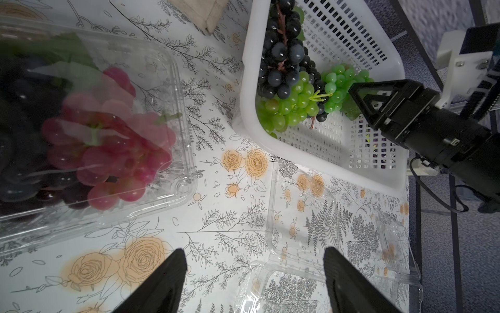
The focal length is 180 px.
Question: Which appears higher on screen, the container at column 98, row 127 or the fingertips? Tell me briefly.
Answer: In the image, the container at column 98, row 127 appears higher than the fingertips.

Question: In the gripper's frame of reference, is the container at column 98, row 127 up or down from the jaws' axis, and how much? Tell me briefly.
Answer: It's 51 millimeters up.

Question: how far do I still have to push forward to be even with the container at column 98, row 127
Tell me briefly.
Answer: About 48 millimeters along the axis.

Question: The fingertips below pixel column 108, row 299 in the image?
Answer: No.

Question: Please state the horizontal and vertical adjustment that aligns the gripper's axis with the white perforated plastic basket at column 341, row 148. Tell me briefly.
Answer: The gripper should go 193 millimeters right and 72 millimeters down.

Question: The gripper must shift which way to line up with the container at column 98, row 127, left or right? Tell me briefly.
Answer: That's left.

